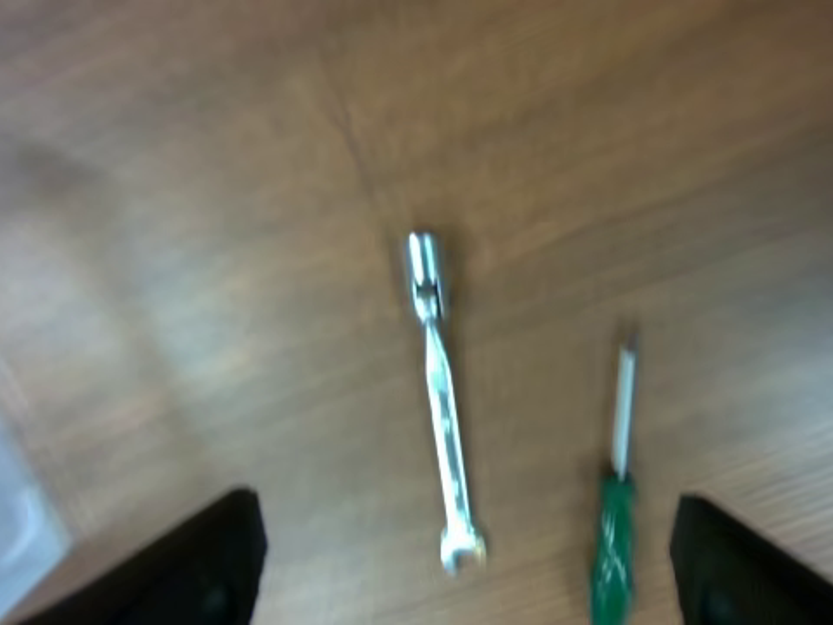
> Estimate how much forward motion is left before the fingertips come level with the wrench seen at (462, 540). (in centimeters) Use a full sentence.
The forward distance from the fingertips along the gripper's axis to the wrench seen at (462, 540) is 11 centimeters.
